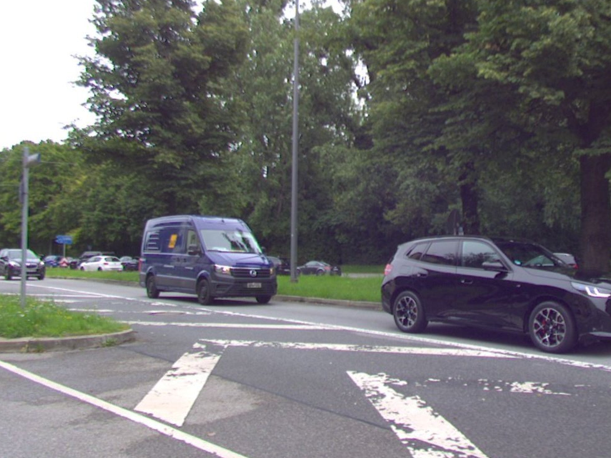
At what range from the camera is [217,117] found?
33595 mm

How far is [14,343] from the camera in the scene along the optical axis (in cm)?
891

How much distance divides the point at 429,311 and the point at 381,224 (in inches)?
1956

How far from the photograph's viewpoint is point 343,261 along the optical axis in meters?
61.5

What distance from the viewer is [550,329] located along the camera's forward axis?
27.3ft

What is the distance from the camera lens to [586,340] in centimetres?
929

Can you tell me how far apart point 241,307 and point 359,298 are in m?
3.22

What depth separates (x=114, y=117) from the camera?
96.6 ft

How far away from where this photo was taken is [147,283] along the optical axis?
20471 millimetres

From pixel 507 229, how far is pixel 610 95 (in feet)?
108

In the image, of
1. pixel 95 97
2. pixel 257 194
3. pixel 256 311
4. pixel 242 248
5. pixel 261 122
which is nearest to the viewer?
pixel 256 311

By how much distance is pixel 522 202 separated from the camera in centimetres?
4444

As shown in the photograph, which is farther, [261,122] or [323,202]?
[323,202]

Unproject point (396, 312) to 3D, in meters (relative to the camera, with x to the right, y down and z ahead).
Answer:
(1.59, 1.43, 10.80)

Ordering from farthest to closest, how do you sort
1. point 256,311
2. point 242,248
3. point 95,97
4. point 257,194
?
point 257,194
point 95,97
point 242,248
point 256,311

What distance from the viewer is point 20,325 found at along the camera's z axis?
30.8 feet

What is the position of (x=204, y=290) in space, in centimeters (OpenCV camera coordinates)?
(-269, 161, 1751)

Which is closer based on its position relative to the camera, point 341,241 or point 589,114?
point 589,114

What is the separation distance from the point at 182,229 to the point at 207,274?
2.02 metres

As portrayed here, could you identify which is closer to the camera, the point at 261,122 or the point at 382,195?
the point at 382,195

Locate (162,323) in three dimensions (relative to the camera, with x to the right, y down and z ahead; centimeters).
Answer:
(-272, 179, 1263)

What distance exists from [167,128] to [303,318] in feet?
71.9

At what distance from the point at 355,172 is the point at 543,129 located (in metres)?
34.6
